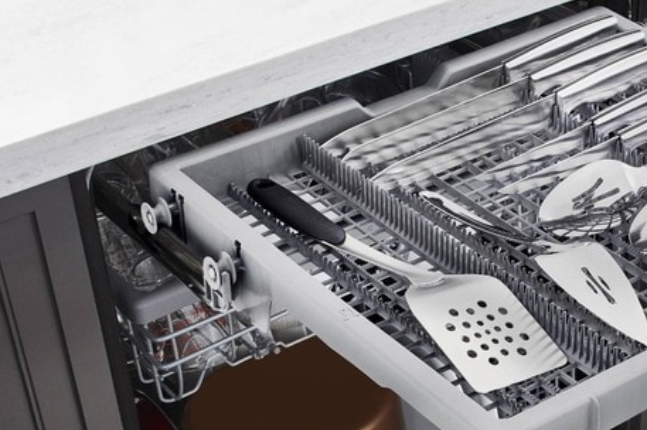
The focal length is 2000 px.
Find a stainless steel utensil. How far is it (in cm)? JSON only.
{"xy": [439, 303], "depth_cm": 161.3}
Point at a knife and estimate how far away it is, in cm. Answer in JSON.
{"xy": [490, 103], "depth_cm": 187.4}
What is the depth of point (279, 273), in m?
1.601
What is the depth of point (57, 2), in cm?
183.3
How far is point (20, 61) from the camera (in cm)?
173.0
